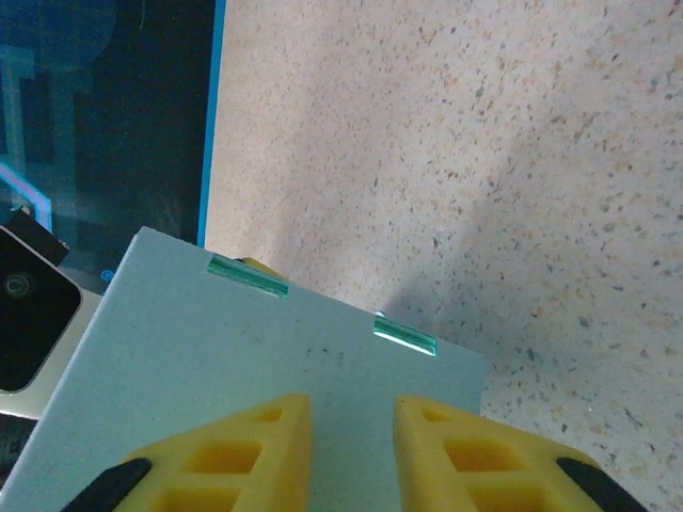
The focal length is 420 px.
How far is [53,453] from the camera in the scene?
75 mm

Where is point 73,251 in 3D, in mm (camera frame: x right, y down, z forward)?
(-407, -14, 624)

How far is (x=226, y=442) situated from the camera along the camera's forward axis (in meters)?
0.071

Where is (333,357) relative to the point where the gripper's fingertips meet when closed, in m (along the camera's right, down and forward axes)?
(-0.004, -0.011, 0.010)

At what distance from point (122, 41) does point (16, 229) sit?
545mm

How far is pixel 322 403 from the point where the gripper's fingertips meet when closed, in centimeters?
0.8

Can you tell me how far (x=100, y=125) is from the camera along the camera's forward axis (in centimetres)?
58.4

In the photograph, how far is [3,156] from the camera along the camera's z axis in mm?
544

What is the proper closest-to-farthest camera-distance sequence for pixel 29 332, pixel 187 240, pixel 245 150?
pixel 29 332, pixel 245 150, pixel 187 240

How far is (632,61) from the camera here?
13.7cm

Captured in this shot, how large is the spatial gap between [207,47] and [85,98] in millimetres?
185

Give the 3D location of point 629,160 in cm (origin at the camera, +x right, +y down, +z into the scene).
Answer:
(9.6, -3.4, 13.9)

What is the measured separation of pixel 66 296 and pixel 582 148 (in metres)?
0.194

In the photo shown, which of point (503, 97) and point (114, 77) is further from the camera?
point (114, 77)

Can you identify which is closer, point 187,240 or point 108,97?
point 108,97

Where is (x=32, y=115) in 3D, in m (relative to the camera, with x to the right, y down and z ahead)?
(-0.408, -0.190, 0.544)

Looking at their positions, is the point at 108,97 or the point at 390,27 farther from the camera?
the point at 108,97

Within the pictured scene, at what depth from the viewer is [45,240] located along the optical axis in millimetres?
148

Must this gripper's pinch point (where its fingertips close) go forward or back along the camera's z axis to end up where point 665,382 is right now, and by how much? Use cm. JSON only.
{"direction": "forward", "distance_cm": 3.8}

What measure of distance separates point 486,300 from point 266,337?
0.124m

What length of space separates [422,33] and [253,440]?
8.76 inches

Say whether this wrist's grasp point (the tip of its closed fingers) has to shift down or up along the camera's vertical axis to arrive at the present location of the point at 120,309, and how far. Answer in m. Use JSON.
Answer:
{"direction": "up", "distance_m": 0.024}

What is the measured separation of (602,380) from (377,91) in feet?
0.647

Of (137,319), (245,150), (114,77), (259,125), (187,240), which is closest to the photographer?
(137,319)

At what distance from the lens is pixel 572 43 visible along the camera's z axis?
154mm

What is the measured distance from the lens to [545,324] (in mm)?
165

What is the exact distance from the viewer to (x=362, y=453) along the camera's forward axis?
98mm
